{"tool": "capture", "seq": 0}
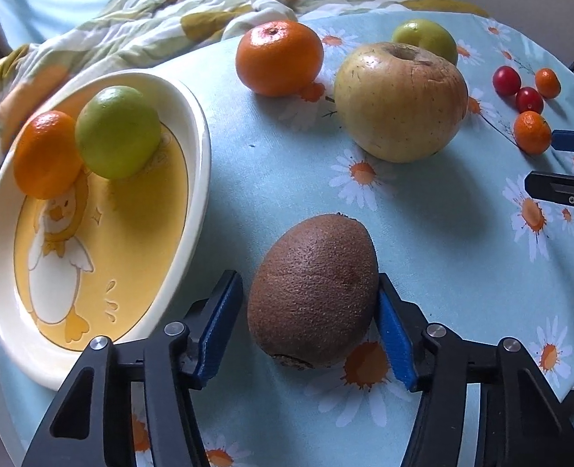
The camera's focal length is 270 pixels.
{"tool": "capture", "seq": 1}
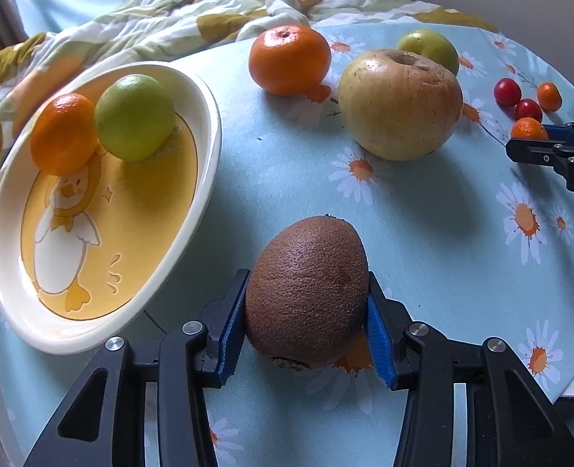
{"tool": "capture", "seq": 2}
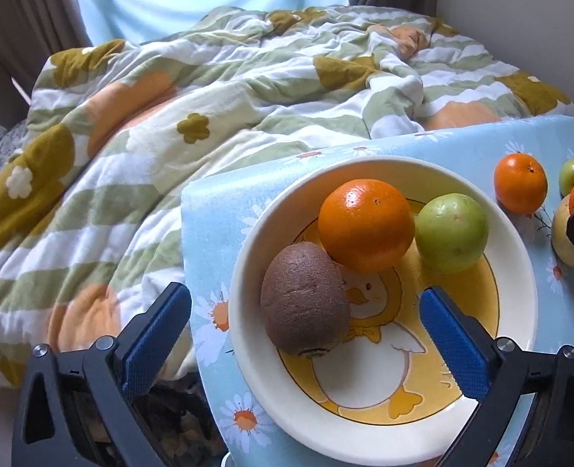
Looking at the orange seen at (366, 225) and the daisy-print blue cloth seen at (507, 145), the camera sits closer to the orange.
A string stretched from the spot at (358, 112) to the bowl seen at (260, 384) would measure 52.9 centimetres.
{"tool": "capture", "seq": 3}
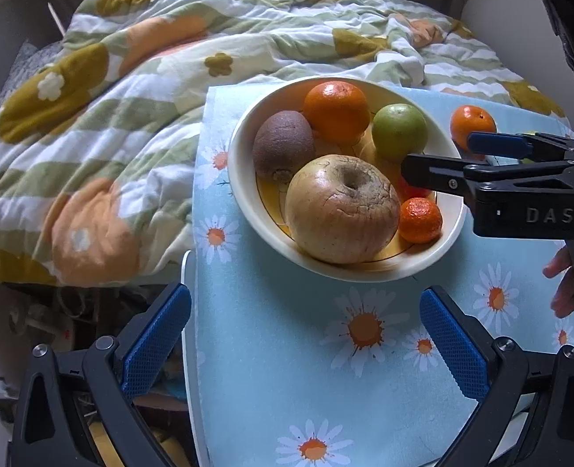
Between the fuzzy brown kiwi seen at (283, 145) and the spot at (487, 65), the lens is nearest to the fuzzy brown kiwi seen at (283, 145).
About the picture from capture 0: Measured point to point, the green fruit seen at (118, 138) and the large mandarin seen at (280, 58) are 10.1 centimetres apart.
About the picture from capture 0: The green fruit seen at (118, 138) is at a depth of 11.3 centimetres.
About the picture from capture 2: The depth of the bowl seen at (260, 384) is 12.3 centimetres.
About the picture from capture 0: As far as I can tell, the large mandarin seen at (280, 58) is 13.3 centimetres from the camera.
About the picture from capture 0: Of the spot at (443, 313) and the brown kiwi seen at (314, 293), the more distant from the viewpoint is the spot at (443, 313).
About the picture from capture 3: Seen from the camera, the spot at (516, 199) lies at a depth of 8.1 centimetres.
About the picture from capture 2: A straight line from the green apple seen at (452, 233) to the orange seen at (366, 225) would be 5.3 centimetres long.
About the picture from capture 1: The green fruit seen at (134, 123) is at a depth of 12.4 centimetres.
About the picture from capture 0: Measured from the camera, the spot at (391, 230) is 13.5 centimetres away.
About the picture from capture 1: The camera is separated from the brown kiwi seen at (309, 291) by 9.2 centimetres.
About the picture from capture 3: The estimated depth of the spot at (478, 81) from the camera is 56.8 centimetres.
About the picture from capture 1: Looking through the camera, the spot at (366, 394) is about 11.2 centimetres away.
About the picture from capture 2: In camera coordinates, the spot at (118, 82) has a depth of 46.8 centimetres.
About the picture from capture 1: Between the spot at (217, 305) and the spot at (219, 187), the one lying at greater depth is the spot at (219, 187).
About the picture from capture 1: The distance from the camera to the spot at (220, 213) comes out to 14.8 centimetres.
